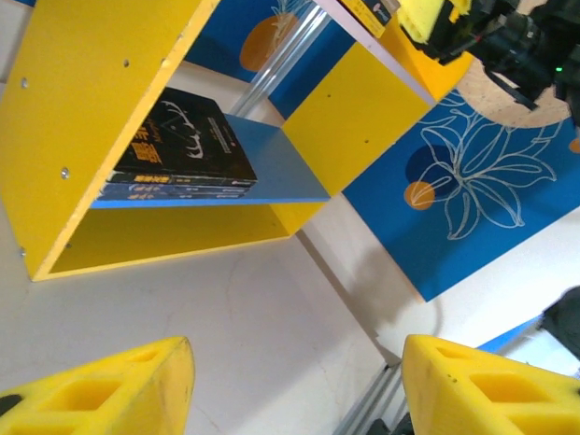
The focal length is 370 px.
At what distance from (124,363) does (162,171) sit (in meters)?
0.324

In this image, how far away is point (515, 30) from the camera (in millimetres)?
384

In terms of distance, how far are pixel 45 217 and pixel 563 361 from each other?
557 mm

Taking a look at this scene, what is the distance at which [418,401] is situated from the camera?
83 mm

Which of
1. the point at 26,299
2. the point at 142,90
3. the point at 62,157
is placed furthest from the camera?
the point at 26,299

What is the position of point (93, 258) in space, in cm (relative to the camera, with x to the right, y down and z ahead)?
(-24.6, 5.1, 45.9)

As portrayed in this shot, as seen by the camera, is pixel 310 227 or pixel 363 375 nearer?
pixel 363 375

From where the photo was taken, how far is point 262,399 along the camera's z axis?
0.504 m

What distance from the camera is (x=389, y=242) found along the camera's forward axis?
817mm

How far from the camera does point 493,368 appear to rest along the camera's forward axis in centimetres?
7.1

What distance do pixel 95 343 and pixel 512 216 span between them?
712 millimetres

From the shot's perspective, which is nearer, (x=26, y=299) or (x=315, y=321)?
(x=26, y=299)

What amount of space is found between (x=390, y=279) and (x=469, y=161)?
300 mm

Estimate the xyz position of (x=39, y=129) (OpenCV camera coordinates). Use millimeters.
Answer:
(-257, -91, 374)

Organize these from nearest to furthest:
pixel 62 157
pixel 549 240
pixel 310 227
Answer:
pixel 62 157 < pixel 549 240 < pixel 310 227

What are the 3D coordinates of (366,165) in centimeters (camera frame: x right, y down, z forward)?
(14.8, -10.0, 70.7)

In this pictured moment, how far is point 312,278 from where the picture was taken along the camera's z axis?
30.73 inches

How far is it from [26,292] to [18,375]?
88 millimetres

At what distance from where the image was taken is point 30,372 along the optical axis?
0.348 m

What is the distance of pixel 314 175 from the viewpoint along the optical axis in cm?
76.2

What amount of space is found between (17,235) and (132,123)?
237 millimetres

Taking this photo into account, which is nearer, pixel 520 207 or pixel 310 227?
pixel 520 207

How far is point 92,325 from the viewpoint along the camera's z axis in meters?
0.416
